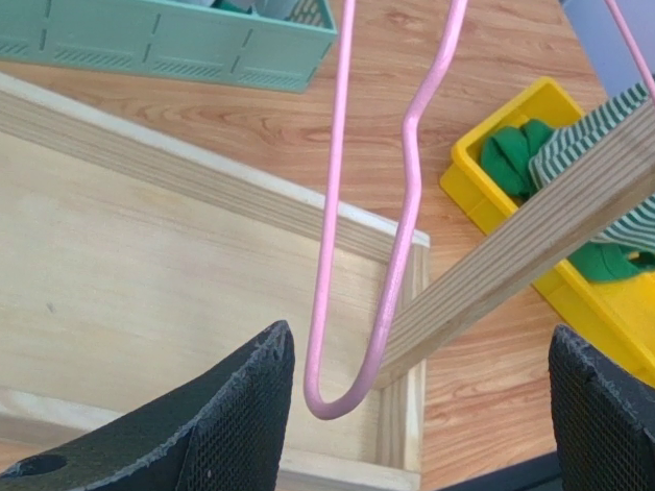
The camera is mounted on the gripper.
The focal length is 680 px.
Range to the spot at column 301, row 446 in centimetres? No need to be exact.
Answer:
Looks like 52 centimeters.
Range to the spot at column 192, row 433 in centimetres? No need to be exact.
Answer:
Looks like 9 centimeters.
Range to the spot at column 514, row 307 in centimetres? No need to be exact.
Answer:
Looks like 70 centimeters.
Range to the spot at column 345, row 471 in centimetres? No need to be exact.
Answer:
Looks like 48 centimeters.
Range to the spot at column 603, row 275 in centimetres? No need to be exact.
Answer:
Looks like 76 centimeters.
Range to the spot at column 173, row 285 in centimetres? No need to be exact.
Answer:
Looks like 55 centimeters.
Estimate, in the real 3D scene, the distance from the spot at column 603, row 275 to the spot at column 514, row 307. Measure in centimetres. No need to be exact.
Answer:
Around 14 centimeters.
